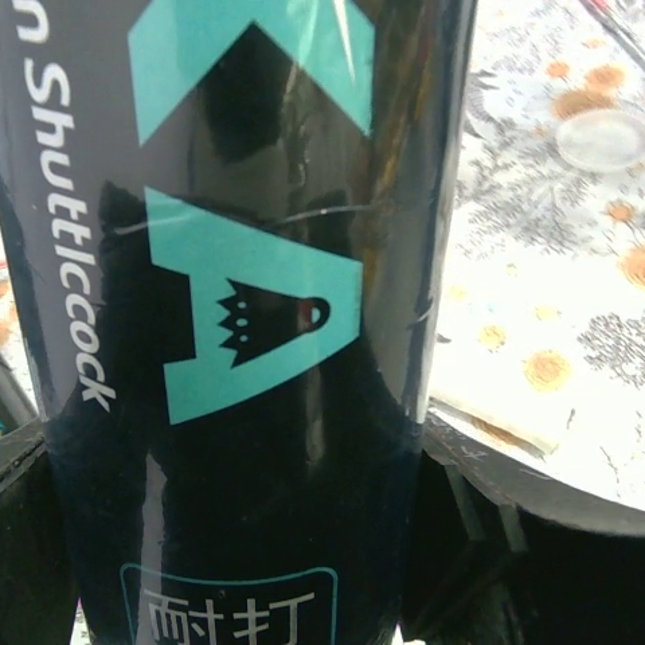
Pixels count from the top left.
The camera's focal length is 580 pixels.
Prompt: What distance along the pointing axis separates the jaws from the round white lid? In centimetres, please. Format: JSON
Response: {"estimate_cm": 32.4}

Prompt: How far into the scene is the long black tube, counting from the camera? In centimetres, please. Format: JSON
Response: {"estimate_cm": 6.1}

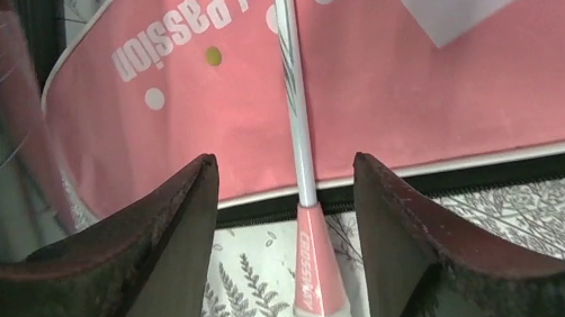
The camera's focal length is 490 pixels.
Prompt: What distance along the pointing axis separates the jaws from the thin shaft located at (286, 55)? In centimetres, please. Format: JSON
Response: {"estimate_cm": 5.0}

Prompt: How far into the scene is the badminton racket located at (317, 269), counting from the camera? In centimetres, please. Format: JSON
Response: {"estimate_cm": 19.6}

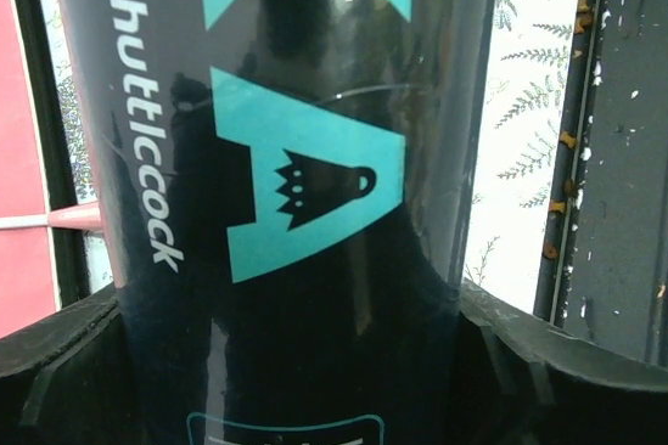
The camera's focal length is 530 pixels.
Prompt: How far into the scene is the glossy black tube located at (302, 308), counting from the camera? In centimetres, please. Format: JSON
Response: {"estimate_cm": 7.2}

